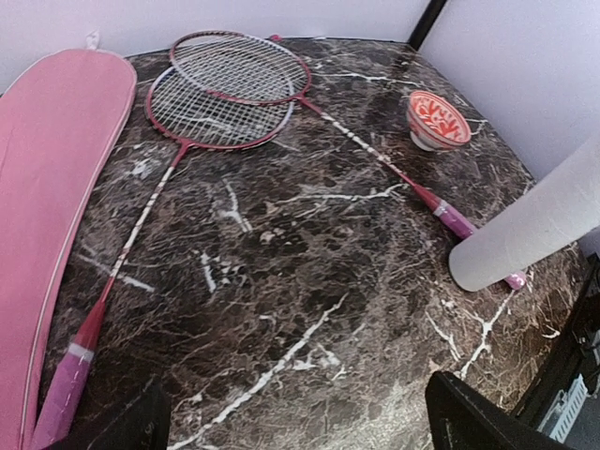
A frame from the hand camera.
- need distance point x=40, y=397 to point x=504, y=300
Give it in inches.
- Approx. 21.1 in.
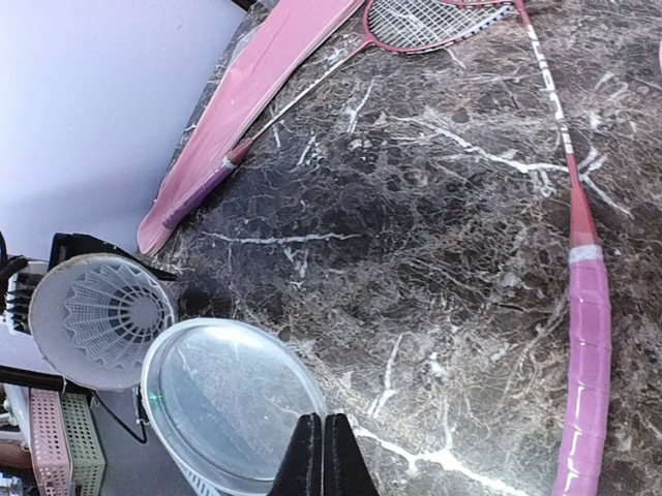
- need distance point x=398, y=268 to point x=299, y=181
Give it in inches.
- Approx. 6.5 in.
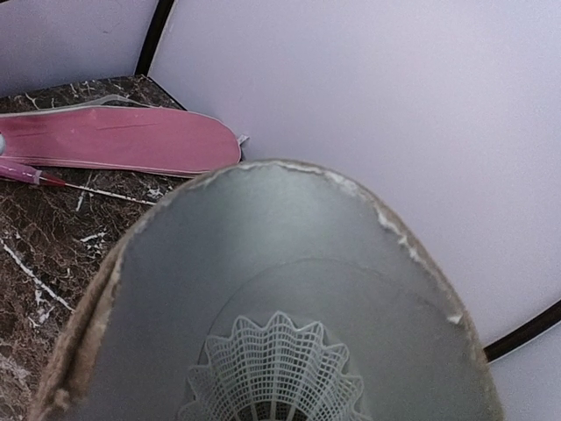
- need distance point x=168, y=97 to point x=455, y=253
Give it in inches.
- Approx. 30.6 in.
